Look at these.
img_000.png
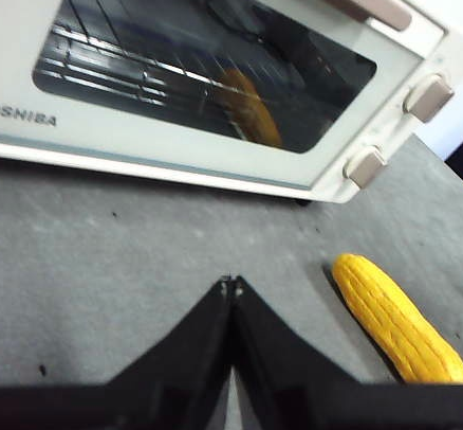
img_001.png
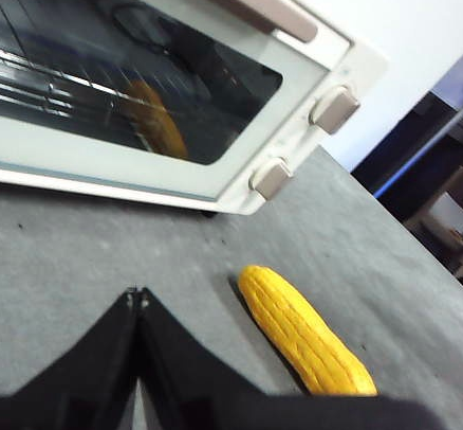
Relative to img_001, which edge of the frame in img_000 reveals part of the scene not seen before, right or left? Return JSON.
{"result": "left"}
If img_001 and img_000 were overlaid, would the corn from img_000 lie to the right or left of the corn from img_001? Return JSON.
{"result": "right"}
